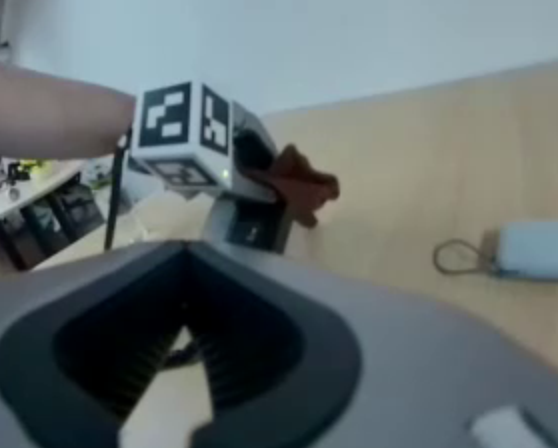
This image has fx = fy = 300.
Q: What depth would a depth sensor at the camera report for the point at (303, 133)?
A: 794mm
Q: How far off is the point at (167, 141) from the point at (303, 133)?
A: 623mm
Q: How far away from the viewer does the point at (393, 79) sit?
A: 777mm
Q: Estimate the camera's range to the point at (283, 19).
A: 792mm
